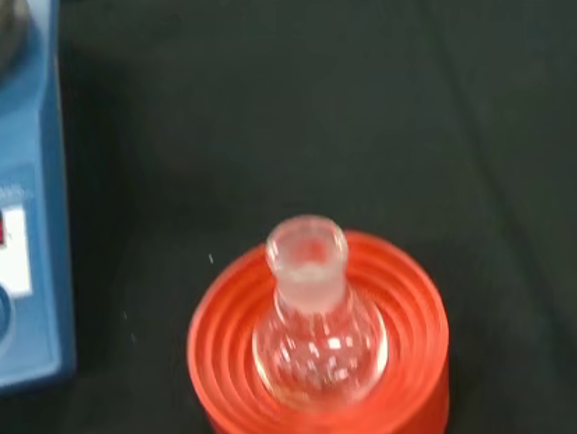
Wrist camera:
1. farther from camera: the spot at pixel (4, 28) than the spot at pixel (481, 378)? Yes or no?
yes
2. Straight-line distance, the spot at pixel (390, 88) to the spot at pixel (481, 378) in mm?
182 millimetres
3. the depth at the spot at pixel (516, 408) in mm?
330 millimetres
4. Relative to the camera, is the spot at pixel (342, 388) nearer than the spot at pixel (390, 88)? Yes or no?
yes
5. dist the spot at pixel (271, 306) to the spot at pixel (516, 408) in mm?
103 millimetres
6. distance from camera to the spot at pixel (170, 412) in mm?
352 millimetres
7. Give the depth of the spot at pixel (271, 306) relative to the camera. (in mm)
327 millimetres
